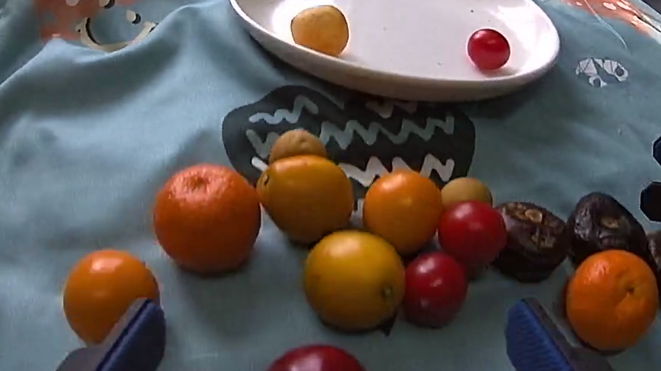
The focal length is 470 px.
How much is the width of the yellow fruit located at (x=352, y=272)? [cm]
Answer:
Around 3.7 cm across.
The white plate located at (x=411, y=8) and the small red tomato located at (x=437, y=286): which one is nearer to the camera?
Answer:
The small red tomato is the nearer one.
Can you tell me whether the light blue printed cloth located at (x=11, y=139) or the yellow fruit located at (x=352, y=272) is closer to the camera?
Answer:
The yellow fruit is in front.
